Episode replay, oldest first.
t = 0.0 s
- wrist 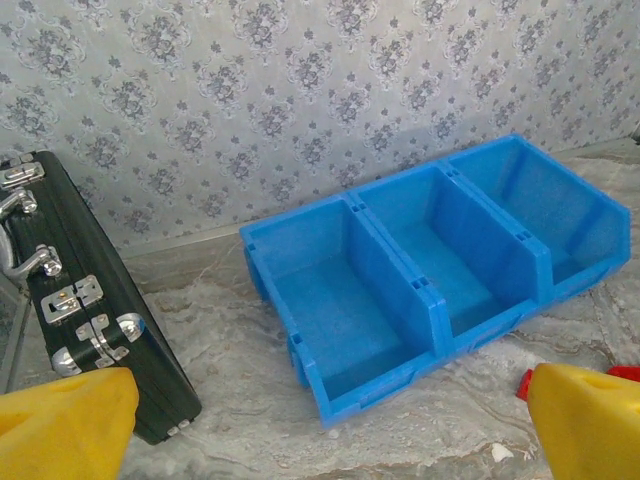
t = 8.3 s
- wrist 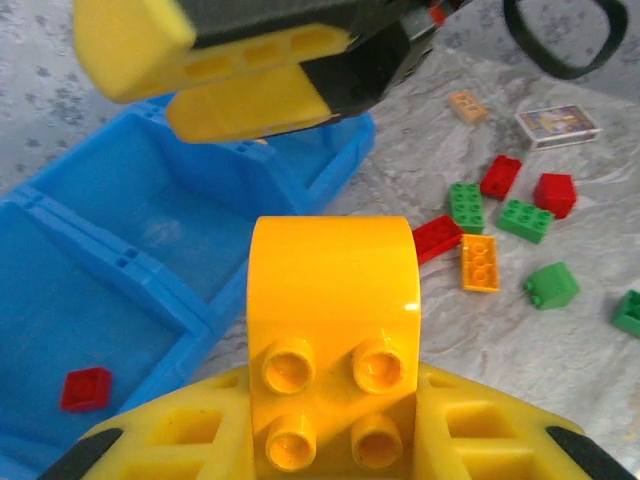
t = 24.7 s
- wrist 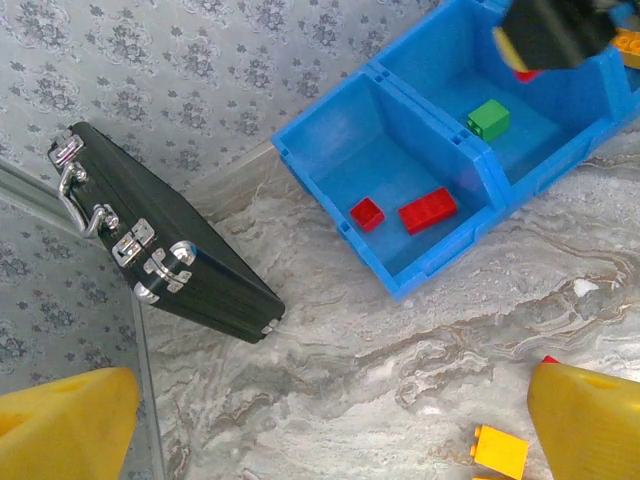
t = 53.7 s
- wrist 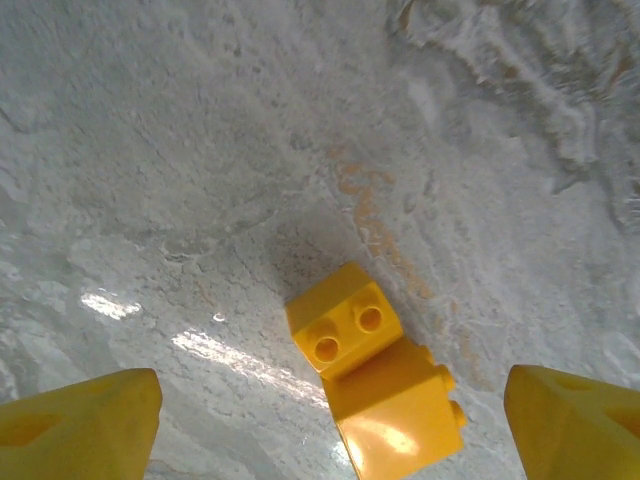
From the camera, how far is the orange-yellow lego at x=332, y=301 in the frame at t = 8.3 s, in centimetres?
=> Seen from the camera, the orange-yellow lego at x=332, y=301 in the frame at t = 8.3 s lies at a depth of 7.0 centimeters.
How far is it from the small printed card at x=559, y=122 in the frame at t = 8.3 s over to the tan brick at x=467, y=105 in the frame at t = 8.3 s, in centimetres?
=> The Euclidean distance from the small printed card at x=559, y=122 in the frame at t = 8.3 s to the tan brick at x=467, y=105 in the frame at t = 8.3 s measures 12.2 centimeters.
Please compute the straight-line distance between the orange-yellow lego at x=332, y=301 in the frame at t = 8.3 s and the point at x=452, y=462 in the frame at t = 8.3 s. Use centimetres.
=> A string stretched from the orange-yellow lego at x=332, y=301 in the frame at t = 8.3 s to the point at x=452, y=462 in the frame at t = 8.3 s would measure 3.0 centimeters.
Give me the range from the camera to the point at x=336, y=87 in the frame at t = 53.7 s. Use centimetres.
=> The point at x=336, y=87 in the frame at t = 53.7 s is at a depth of 13.8 centimeters.
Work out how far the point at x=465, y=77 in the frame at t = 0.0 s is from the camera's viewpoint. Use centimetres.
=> The camera is separated from the point at x=465, y=77 in the frame at t = 0.0 s by 60.4 centimeters.
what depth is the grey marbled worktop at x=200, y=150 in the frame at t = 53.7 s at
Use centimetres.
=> The camera is separated from the grey marbled worktop at x=200, y=150 in the frame at t = 53.7 s by 13.4 centimeters.
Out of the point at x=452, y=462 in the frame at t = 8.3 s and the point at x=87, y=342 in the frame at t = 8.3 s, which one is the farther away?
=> Checking the point at x=452, y=462 in the frame at t = 8.3 s against the point at x=87, y=342 in the frame at t = 8.3 s, the farther from the camera turns out to be the point at x=87, y=342 in the frame at t = 8.3 s.
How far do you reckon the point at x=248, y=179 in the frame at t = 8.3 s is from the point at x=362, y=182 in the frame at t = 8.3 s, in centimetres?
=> A string stretched from the point at x=248, y=179 in the frame at t = 8.3 s to the point at x=362, y=182 in the frame at t = 8.3 s would measure 15.6 centimeters.
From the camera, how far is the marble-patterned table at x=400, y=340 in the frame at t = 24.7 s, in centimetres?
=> The camera sees the marble-patterned table at x=400, y=340 in the frame at t = 24.7 s at a depth of 44.2 centimeters.
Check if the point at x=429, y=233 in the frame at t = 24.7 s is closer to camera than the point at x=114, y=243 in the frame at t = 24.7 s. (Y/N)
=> N.
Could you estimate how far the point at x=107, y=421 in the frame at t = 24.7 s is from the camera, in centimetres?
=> The point at x=107, y=421 in the frame at t = 24.7 s sits 8.3 centimeters from the camera.
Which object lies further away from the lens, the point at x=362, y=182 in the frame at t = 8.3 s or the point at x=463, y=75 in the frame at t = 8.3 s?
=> Out of the point at x=362, y=182 in the frame at t = 8.3 s and the point at x=463, y=75 in the frame at t = 8.3 s, the one further from the camera is the point at x=463, y=75 in the frame at t = 8.3 s.
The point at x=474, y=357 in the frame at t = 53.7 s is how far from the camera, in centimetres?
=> The distance between the lens and the point at x=474, y=357 in the frame at t = 53.7 s is 16.7 centimeters.
